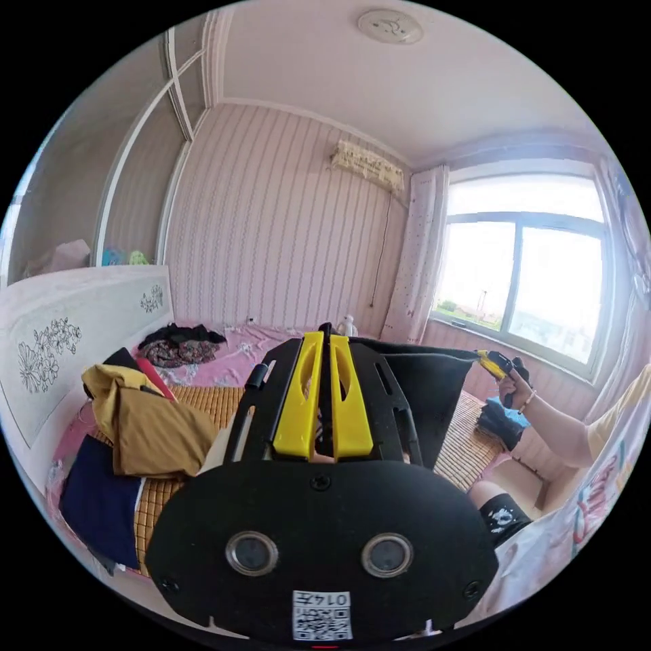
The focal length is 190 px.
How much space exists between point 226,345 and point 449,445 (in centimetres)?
161.8

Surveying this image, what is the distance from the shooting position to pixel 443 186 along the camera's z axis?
161.5cm

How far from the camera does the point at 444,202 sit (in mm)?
1681

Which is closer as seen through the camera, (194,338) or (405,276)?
(194,338)

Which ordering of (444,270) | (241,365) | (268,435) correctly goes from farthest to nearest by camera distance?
1. (444,270)
2. (241,365)
3. (268,435)

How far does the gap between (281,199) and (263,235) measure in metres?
0.401

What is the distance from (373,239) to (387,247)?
243mm

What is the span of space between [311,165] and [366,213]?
81.6 centimetres

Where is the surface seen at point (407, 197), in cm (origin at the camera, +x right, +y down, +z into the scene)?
(103.6, -174.9, 198.7)

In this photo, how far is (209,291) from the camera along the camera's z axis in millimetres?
1642

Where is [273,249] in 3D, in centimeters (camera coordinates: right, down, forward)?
(-53.0, -82.4, 174.3)

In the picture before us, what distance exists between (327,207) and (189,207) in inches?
53.44

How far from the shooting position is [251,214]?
1512mm

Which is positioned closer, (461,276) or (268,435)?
(268,435)

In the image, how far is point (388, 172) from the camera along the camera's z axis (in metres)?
1.702

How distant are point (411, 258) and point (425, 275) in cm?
28.2

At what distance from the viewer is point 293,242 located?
1.789m

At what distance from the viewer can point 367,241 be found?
82.06 inches

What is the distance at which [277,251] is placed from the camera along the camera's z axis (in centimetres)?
177.1

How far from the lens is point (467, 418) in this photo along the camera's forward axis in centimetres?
92.1

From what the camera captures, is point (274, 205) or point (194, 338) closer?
point (194, 338)

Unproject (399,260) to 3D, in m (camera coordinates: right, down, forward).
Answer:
(0.963, -0.966, 2.359)

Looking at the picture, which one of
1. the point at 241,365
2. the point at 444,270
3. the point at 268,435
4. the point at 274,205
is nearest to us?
the point at 268,435
